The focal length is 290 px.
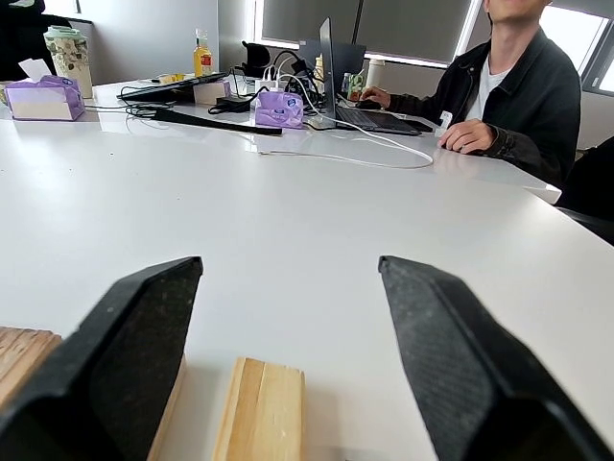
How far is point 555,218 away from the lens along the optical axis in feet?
1.324

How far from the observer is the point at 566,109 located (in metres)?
0.714

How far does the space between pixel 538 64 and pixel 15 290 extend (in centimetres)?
108.5

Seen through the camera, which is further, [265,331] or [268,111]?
[268,111]

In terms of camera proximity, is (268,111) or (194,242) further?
(268,111)

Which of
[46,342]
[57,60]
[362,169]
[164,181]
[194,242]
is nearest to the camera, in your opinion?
[46,342]

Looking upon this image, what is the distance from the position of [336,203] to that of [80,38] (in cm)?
72.4

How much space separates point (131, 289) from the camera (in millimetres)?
68

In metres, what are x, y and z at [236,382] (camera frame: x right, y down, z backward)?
(-0.028, 0.058, -0.126)

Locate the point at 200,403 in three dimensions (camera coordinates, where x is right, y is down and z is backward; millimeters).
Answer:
(-47, 74, -138)

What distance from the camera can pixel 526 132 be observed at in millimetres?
762

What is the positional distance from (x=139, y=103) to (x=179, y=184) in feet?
1.644

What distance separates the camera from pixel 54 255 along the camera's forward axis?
21.4 centimetres

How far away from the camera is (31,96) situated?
476 mm

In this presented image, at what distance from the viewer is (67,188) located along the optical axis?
304mm

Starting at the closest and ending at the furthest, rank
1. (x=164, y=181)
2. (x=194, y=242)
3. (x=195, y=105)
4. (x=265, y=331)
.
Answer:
(x=265, y=331), (x=194, y=242), (x=164, y=181), (x=195, y=105)

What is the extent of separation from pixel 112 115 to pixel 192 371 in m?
0.641

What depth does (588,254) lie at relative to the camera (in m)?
0.323

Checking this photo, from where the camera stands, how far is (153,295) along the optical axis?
0.071 metres

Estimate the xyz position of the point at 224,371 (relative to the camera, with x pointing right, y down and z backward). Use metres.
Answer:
(-0.040, 0.064, -0.152)

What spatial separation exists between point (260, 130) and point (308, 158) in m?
0.175

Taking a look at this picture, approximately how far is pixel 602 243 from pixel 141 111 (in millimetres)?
823

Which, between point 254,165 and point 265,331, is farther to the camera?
point 254,165
